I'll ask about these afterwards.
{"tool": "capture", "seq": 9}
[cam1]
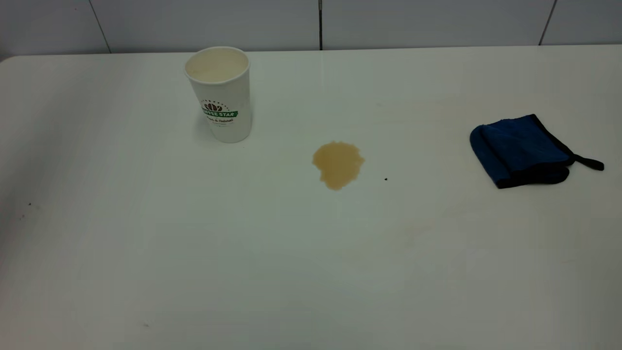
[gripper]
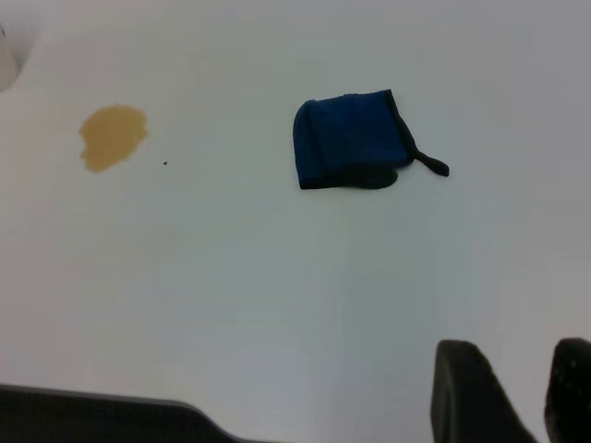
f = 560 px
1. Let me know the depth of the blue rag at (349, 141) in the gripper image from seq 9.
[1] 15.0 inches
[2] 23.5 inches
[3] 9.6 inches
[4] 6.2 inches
[2] 23.5 inches
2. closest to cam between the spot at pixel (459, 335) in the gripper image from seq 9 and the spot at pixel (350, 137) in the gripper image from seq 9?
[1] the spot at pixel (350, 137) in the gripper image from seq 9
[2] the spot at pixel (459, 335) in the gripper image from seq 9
[2] the spot at pixel (459, 335) in the gripper image from seq 9
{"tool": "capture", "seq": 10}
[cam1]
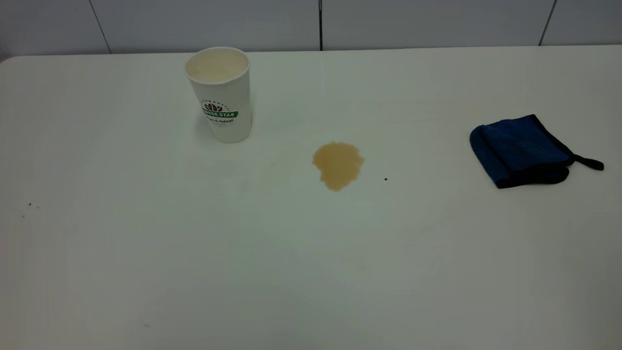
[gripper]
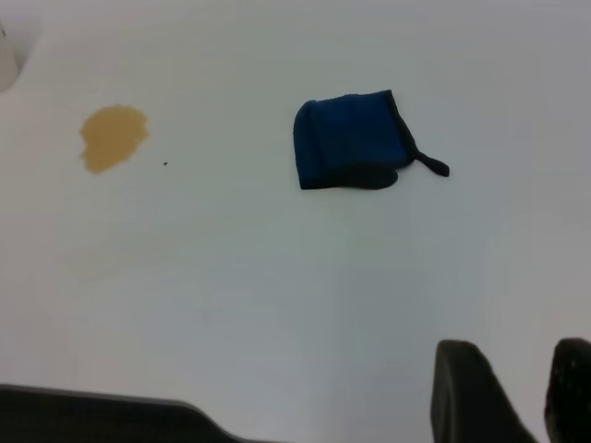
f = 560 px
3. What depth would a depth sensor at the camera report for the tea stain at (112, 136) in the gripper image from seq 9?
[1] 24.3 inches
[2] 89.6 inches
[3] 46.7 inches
[1] 24.3 inches
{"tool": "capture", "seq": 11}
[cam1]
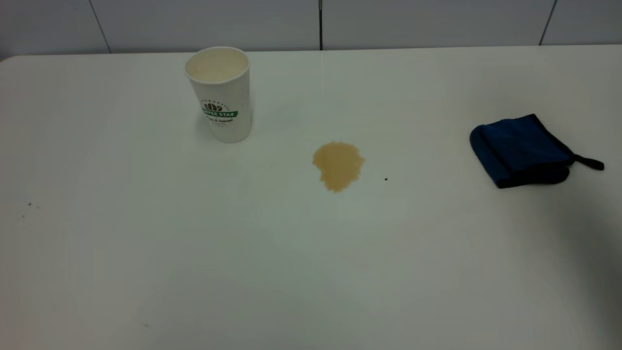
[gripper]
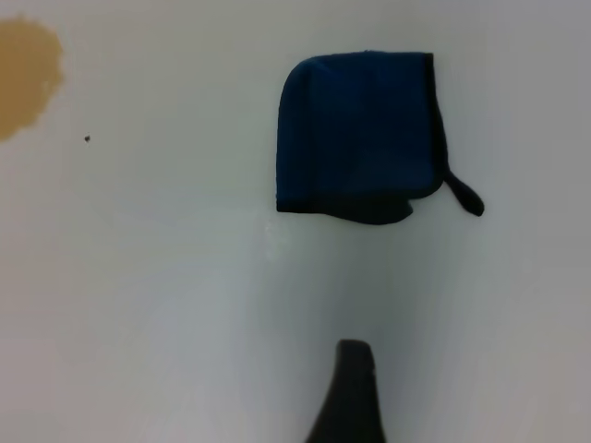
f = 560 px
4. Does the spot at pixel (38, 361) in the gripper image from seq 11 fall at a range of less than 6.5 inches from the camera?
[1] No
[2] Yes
[1] No
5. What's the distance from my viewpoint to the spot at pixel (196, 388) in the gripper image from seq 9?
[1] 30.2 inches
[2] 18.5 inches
[2] 18.5 inches
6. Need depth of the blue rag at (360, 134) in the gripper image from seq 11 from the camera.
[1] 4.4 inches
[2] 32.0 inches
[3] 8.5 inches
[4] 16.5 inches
[4] 16.5 inches
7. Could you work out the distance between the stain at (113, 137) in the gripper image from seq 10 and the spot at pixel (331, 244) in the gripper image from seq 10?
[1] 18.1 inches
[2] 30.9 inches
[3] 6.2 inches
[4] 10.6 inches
[4] 10.6 inches
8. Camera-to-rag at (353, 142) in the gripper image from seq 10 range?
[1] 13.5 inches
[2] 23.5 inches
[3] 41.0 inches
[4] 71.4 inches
[2] 23.5 inches
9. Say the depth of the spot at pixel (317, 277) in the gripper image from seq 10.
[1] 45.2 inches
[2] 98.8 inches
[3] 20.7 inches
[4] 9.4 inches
[3] 20.7 inches
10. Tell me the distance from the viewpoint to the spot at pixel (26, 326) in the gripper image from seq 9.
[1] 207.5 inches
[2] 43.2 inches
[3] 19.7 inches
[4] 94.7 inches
[3] 19.7 inches
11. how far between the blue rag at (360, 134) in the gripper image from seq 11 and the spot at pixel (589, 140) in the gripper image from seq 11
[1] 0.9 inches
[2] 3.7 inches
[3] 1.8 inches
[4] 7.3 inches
[4] 7.3 inches
